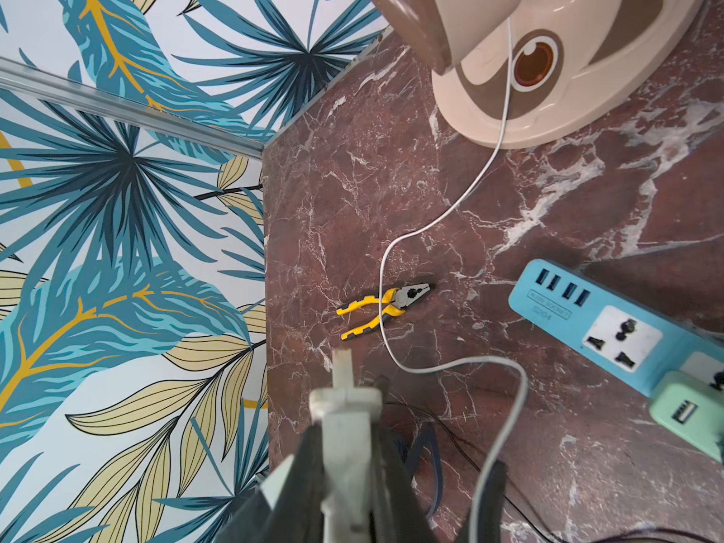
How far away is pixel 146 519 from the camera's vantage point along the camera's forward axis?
1.790 ft

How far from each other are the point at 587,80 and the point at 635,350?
0.20 metres

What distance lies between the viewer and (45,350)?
47.1 centimetres

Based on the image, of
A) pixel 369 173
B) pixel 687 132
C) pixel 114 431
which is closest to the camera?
pixel 687 132

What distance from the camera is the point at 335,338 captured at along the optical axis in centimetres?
51.1

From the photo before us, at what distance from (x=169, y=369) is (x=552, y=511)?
63.8cm

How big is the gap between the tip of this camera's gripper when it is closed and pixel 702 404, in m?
0.20

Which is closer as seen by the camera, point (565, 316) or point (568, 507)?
point (565, 316)

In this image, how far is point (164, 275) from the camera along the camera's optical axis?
604 millimetres

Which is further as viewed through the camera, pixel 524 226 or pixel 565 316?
pixel 524 226

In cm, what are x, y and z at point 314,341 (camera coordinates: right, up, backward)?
(-8.8, -11.8, -55.3)

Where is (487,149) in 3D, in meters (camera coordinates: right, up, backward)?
(0.135, 0.125, -0.340)

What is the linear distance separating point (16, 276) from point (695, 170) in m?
0.83

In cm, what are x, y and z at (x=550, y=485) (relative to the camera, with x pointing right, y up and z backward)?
(17.1, -18.1, -29.1)

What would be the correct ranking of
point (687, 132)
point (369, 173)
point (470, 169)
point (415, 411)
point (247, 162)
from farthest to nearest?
1. point (247, 162)
2. point (369, 173)
3. point (415, 411)
4. point (470, 169)
5. point (687, 132)

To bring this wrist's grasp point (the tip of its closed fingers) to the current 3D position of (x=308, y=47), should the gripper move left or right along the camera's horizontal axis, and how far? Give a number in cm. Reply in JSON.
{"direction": "left", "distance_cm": 8.5}

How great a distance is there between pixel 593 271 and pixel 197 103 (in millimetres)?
701

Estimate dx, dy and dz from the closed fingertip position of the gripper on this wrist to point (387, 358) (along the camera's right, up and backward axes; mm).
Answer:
(39, -63, -335)

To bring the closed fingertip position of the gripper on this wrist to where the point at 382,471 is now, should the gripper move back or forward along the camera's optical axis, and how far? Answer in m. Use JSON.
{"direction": "back", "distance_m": 0.022}

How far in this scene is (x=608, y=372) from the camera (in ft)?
0.79

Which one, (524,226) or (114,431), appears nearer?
(524,226)

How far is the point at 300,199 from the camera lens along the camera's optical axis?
1.974ft

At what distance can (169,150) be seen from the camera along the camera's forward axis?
0.64 meters

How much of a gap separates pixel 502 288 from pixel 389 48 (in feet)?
1.17

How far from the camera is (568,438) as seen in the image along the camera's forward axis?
0.925 feet

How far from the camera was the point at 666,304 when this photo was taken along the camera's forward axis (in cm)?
24.2

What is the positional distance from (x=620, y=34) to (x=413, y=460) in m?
0.40
